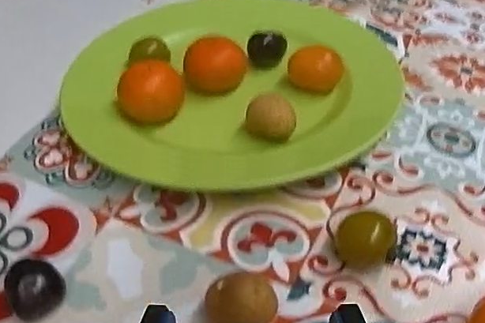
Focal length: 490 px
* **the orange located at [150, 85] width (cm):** 3.9
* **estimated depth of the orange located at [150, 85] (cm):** 27.0
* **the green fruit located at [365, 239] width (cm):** 2.8
